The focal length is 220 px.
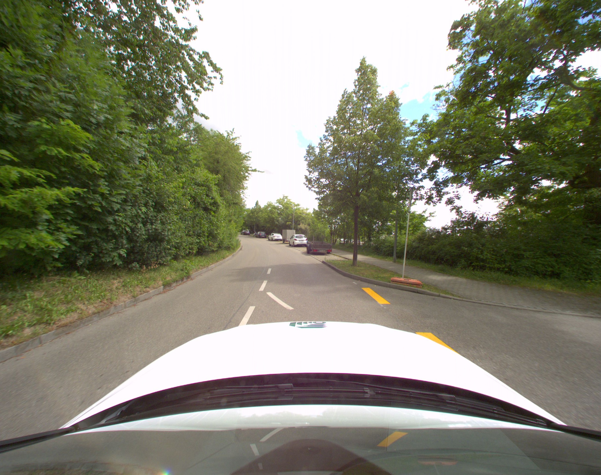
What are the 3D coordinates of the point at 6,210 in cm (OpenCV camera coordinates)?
(-489, -42, 368)

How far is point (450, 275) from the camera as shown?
8216mm

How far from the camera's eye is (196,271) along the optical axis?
29.6ft

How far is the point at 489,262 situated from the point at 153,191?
11.8m

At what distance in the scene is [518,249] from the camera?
836 centimetres

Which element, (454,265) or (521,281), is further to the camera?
(454,265)

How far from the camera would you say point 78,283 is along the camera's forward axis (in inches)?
185

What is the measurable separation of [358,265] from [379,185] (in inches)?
151

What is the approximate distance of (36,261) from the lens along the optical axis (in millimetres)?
3970

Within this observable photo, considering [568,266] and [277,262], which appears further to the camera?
[277,262]

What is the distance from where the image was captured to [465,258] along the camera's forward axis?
30.0 feet

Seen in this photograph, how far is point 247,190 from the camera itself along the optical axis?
31.9m

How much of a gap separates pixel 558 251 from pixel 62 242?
43.8 ft

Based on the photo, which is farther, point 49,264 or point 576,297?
point 576,297

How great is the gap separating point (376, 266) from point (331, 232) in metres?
19.6

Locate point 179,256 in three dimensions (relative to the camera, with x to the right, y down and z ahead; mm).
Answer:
(-5109, 804, 9203)

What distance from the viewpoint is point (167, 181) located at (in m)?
7.44

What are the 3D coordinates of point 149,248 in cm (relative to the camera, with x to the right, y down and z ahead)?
(-463, 37, 671)

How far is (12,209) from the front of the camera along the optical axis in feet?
11.3

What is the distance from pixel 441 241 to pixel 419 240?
77.8 inches

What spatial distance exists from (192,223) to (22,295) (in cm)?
627

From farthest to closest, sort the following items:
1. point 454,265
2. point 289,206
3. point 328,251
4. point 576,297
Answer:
point 289,206
point 328,251
point 454,265
point 576,297

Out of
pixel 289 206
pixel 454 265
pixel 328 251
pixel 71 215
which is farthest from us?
pixel 289 206
